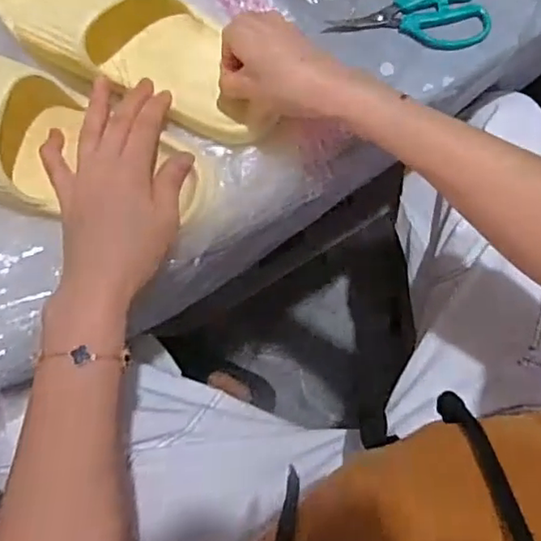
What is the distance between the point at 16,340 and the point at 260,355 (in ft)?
2.278

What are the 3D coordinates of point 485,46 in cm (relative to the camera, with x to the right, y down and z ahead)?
(20.1, -20.9, 49.7)

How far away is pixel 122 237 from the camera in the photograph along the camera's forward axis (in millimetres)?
445

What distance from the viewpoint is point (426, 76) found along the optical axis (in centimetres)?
50.1

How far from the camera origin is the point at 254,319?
116.2 cm

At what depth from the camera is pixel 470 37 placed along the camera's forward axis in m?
0.494

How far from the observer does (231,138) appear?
491 millimetres

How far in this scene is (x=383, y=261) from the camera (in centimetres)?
115.7

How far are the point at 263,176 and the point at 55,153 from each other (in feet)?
0.544

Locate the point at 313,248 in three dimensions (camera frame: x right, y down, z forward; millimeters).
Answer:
(90, -50, 1165)

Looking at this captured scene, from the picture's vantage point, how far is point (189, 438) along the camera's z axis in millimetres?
613

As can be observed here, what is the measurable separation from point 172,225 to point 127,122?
0.287 ft

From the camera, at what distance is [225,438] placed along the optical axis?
622mm

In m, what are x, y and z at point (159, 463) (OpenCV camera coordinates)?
(-0.090, 0.162, 0.597)

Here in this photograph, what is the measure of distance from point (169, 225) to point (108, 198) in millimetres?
48

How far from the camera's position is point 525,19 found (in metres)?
0.491

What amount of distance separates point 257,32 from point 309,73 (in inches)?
2.22
